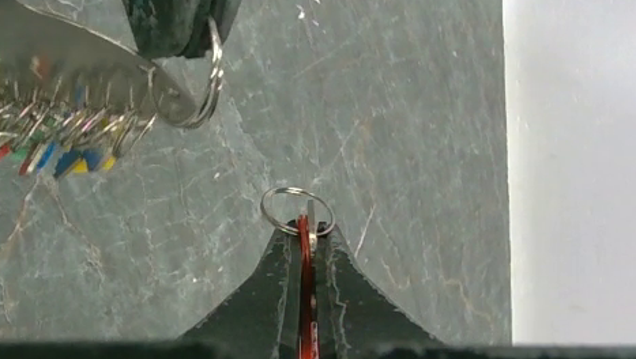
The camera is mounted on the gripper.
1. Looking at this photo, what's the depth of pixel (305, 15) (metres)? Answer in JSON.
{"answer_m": 0.501}
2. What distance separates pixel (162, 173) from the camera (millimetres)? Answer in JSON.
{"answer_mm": 411}
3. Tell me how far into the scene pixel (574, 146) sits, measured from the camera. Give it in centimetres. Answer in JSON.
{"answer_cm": 76.0}
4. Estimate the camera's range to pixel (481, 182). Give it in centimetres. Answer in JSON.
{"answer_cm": 74.3}
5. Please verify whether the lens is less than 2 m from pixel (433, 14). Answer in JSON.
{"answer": true}
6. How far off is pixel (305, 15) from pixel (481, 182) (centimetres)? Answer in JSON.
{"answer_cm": 35.5}
